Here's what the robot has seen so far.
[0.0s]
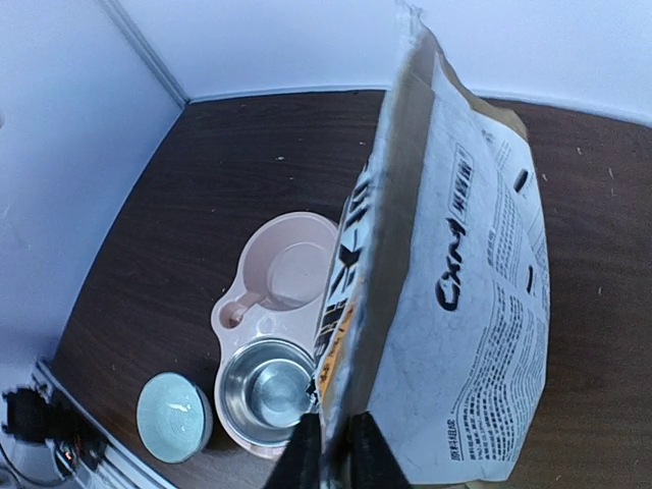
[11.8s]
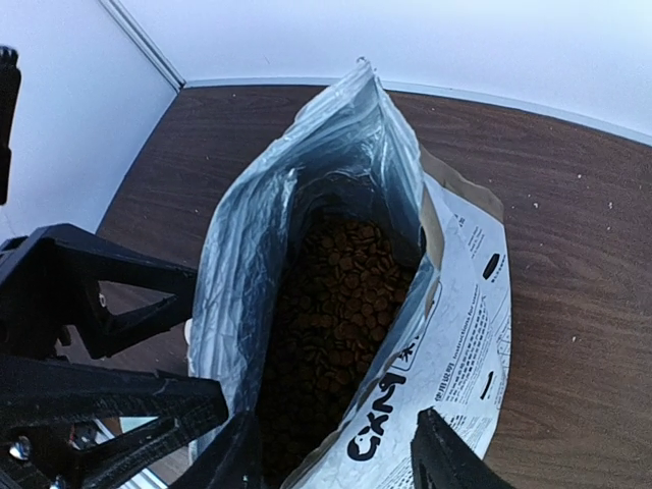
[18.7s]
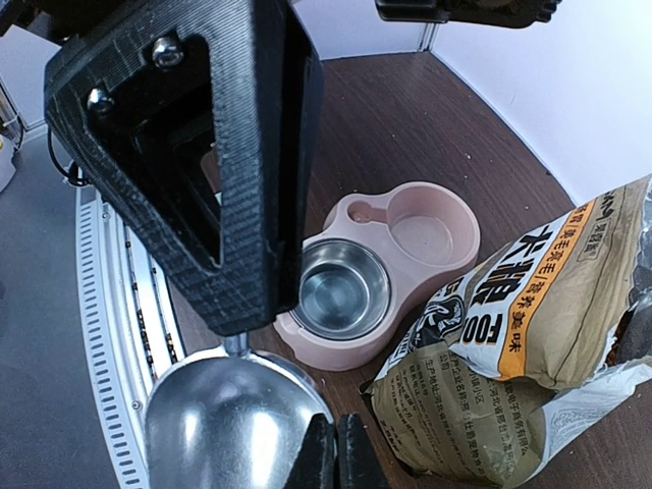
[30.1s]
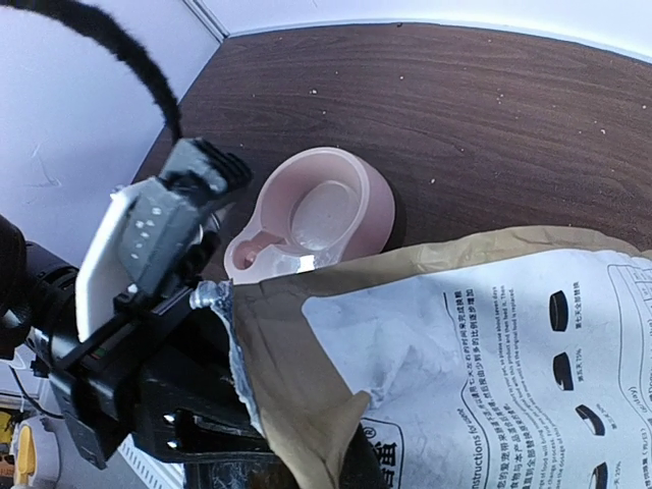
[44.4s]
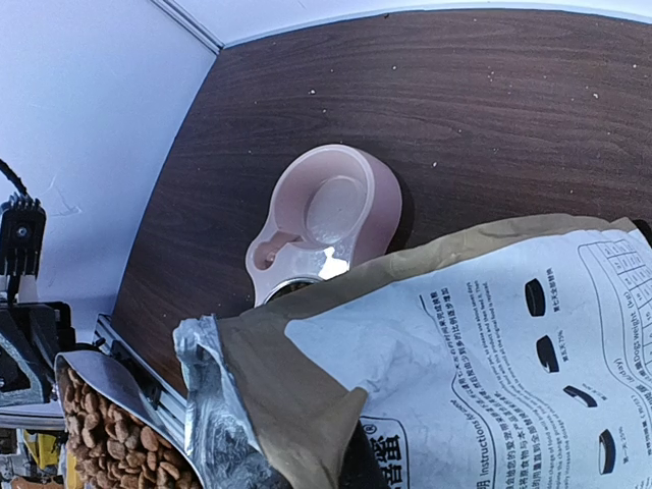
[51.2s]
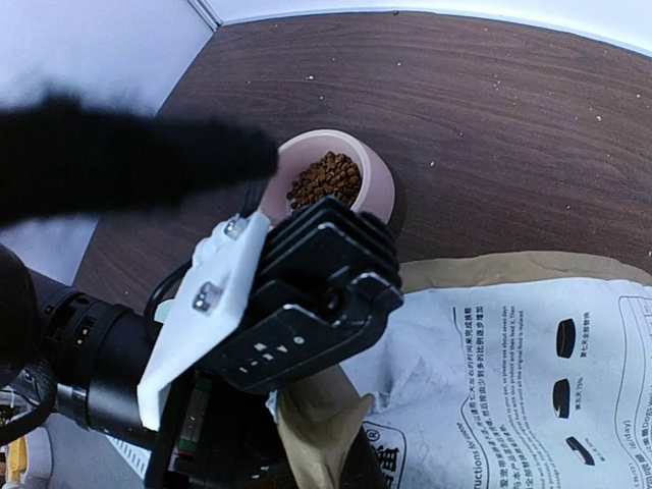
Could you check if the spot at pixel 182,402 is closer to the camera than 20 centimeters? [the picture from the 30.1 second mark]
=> Yep
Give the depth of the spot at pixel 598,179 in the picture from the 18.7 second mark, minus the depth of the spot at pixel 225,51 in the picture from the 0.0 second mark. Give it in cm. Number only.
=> -11.3
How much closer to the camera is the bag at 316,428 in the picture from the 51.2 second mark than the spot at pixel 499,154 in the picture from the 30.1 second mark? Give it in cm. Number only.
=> 27.1
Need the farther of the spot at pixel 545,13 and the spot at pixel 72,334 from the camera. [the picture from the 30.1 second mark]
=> spot at pixel 545,13
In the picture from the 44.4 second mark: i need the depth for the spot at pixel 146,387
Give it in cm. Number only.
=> 51.1
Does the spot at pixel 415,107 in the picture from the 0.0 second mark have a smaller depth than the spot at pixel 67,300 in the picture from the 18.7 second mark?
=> Yep
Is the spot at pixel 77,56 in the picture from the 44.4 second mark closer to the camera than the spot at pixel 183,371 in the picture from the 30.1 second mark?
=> Nope
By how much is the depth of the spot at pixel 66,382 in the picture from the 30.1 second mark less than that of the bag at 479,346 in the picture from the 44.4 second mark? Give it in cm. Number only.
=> 4.9
